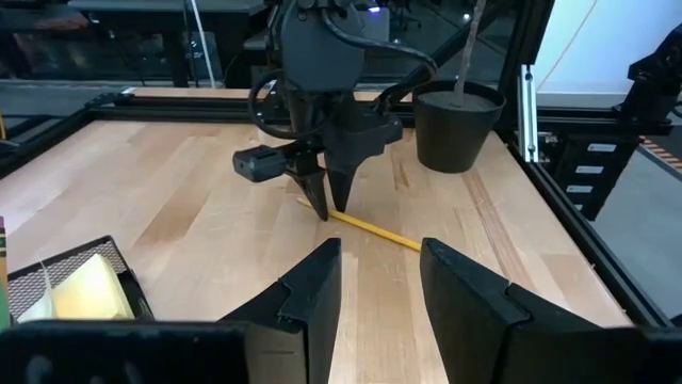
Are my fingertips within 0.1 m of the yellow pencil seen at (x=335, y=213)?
No

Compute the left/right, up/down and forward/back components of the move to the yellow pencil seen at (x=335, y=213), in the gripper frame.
0.022 m to the left, 0.104 m down, 0.278 m forward

